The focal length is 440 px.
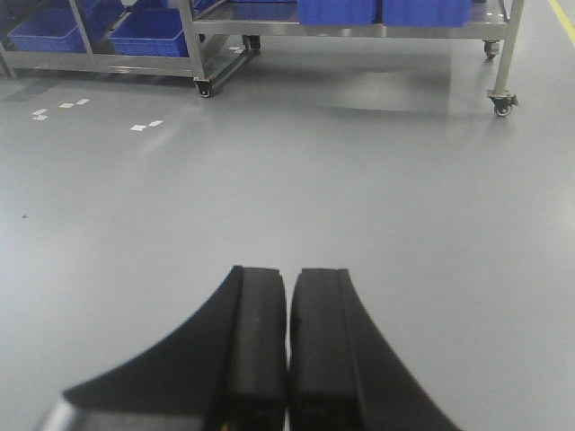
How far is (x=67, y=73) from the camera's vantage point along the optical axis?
2.829m

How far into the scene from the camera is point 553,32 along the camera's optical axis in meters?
2.708

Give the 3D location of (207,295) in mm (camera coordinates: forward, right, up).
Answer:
(1280, -194, -285)

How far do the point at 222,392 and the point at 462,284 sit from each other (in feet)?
4.154

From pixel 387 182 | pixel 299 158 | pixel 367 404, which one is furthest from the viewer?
pixel 299 158

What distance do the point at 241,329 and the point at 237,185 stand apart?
5.318 feet

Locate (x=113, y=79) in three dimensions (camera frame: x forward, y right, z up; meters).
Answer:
(2.700, -0.973, 0.702)

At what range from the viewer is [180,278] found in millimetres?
1343

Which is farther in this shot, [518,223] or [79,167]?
[79,167]

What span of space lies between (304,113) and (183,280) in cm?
113.4

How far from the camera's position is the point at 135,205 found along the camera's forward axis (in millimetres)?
1660

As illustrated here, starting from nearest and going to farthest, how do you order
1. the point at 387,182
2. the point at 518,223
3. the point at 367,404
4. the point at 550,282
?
the point at 367,404
the point at 550,282
the point at 518,223
the point at 387,182

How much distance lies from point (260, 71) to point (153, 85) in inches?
24.60

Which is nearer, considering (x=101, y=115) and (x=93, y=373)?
(x=93, y=373)

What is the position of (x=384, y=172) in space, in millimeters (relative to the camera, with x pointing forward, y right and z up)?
(1690, 411, 89)

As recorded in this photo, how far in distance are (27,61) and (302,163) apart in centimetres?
189.1

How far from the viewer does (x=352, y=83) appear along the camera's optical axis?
7.850 ft

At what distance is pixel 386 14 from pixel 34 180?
5.212ft

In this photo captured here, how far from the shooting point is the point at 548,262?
49.26 inches

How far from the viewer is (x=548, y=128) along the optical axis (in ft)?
5.972

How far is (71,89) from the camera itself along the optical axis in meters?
2.600

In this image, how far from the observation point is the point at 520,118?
1.916m

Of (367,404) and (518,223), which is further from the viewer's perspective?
(518,223)
